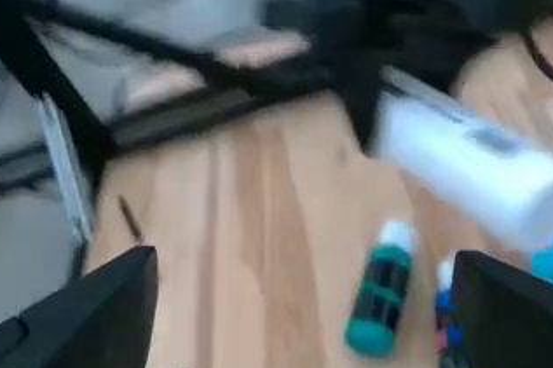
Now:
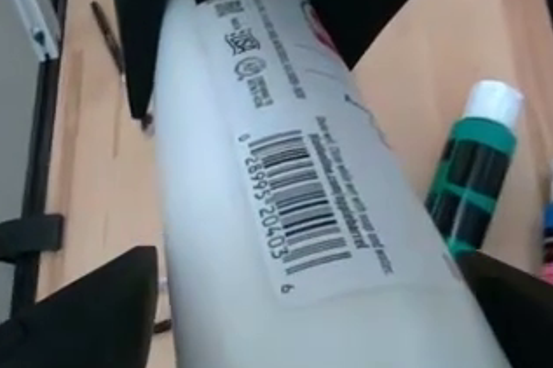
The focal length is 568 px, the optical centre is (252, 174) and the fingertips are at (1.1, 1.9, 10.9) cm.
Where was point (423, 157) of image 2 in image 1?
[353, 281]
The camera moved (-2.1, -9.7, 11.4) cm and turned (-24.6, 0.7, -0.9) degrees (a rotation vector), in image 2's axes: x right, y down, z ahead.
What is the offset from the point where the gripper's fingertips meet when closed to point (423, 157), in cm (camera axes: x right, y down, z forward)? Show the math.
Same point in image 1: (353, 281)
Lens distortion: small
Corrected for the turn = (353, 281) rotated by (24.6, -0.7, 0.9) degrees = (347, 35)
Shift in y = 35 - 157 = -122 px
Pixels from centre = 35 - 174 = -139 px
Depth = (focal length * move down - pixels from centre * move ahead) / shift = (568 * (-9.7) - (-139) * 11.4) / (-122) = (-5509.6 - (-1584.6)) / (-122) = -3925 / (-122) = 32.2 cm
Right of the camera = (x - centre x) * depth / focal length = (423 - 252) * 32.2 / 568 = 9.7 cm
Down from the camera = (y - centre y) * depth / focal length = (157 - 174) * 32.2 / 568 = -1.0 cm
Offset = (right, down, depth) - fingertips = (9.7, -1.0, 32.2) - (1.1, 1.9, 10.9) = (8.6, -2.9, 21.3) cm
Between the fingers? no
